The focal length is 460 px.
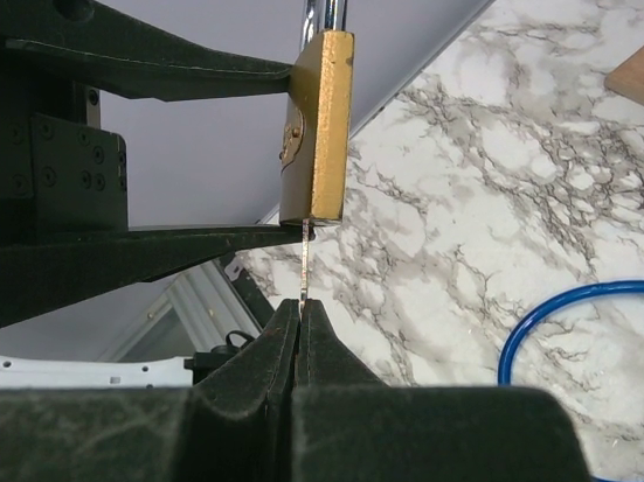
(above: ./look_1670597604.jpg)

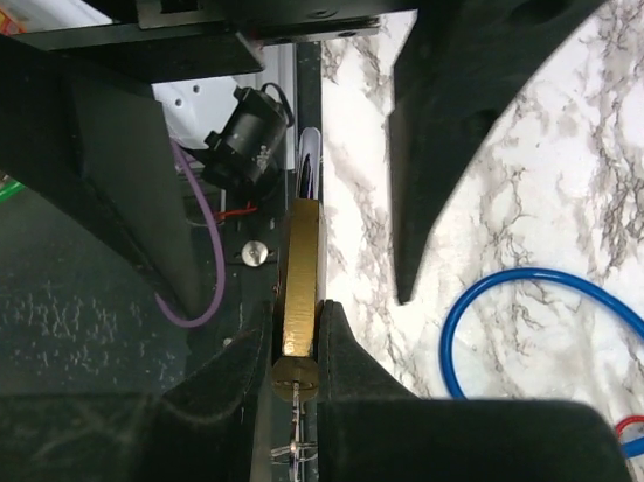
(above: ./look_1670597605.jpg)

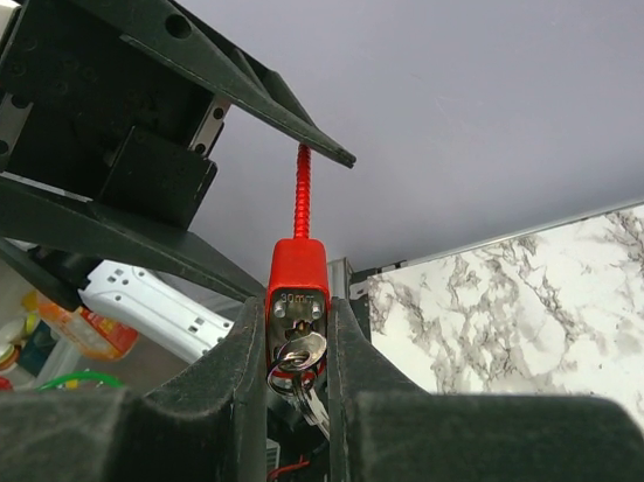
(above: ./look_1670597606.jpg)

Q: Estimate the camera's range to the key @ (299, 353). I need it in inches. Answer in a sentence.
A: The distance from the camera to the key @ (299, 353) is 4.9 inches.
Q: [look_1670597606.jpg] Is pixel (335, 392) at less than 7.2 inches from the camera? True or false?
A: True
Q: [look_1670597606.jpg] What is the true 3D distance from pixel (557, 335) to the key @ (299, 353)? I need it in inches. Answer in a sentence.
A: The distance of pixel (557, 335) from the key @ (299, 353) is about 18.5 inches.
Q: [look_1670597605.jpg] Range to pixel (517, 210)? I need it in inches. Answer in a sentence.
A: Pixel (517, 210) is at a depth of 19.1 inches.
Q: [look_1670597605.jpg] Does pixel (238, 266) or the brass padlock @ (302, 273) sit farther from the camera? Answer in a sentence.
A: For pixel (238, 266) versus the brass padlock @ (302, 273), the deeper object is pixel (238, 266).
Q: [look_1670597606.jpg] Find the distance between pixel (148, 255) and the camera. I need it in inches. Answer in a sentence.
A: Relative to the camera, pixel (148, 255) sits at a depth of 7.0 inches.
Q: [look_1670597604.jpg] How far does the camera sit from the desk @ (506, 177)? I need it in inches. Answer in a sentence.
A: The z-distance from the camera to the desk @ (506, 177) is 21.2 inches.
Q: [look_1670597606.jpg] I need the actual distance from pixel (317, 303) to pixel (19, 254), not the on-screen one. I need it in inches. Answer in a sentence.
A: From pixel (317, 303) to pixel (19, 254) it is 17.4 inches.
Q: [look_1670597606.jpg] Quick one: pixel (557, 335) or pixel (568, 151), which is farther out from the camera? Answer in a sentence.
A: Of the pair pixel (568, 151) and pixel (557, 335), the one farther out is pixel (568, 151).
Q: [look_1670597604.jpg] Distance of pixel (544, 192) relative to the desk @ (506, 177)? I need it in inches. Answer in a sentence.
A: The real-world distance between the desk @ (506, 177) and pixel (544, 192) is approximately 1.8 inches.
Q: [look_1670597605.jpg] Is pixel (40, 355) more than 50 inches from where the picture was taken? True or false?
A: False
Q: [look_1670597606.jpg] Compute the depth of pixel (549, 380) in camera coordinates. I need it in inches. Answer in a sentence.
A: Pixel (549, 380) appears at a camera distance of 18.4 inches.
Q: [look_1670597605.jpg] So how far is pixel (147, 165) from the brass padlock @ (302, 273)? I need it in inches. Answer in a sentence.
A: Measured in 3D, the distance from pixel (147, 165) to the brass padlock @ (302, 273) is 2.2 inches.
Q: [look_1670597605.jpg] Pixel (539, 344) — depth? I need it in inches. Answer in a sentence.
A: Pixel (539, 344) appears at a camera distance of 17.5 inches.
